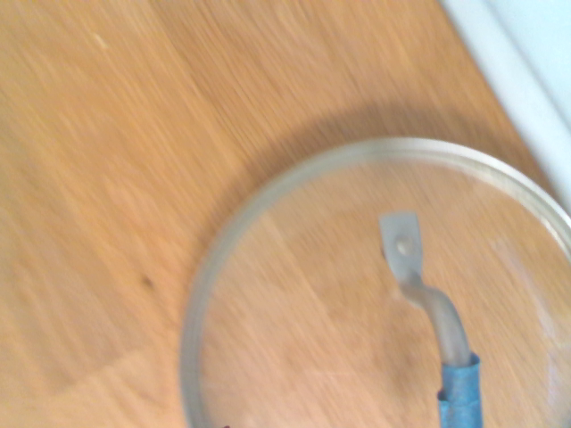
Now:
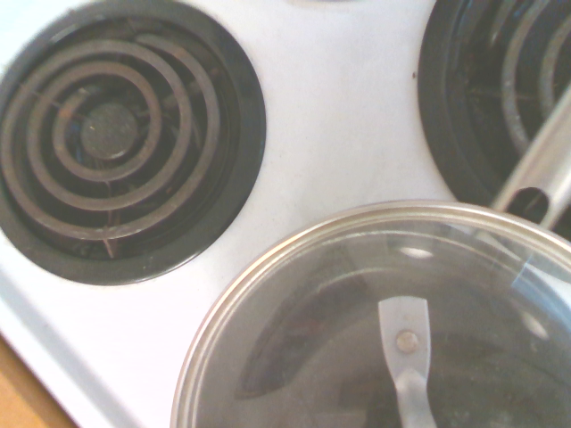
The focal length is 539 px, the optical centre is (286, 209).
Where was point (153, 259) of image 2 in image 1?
out of view
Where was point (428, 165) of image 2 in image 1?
out of view
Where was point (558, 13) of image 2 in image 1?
out of view
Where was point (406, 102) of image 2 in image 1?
out of view
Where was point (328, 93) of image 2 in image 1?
out of view
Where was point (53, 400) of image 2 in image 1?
out of view
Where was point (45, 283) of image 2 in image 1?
out of view
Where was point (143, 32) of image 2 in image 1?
out of view
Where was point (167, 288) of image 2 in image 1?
out of view
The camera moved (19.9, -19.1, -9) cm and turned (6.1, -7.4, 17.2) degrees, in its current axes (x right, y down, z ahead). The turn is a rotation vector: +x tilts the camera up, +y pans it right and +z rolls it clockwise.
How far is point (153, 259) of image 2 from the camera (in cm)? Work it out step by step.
Match in image 1: out of view, so can't triangulate
Estimated depth ≈ 31.7 cm
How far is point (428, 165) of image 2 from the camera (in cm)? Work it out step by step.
Match in image 1: out of view, so can't triangulate
Estimated depth ≈ 31.3 cm
